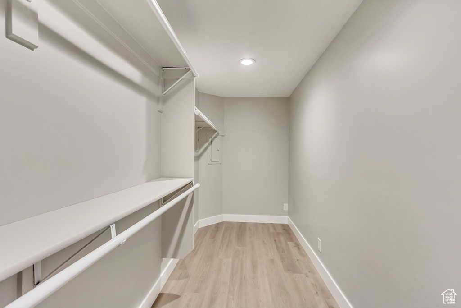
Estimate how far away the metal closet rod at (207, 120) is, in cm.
218.0
